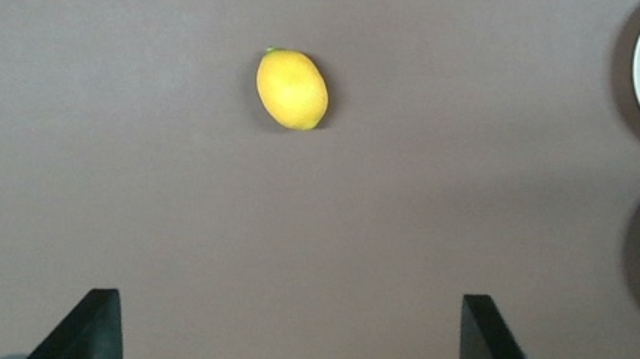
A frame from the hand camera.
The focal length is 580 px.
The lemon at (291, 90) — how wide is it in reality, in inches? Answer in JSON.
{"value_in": 2.7}
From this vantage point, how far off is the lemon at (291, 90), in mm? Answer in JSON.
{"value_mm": 568}
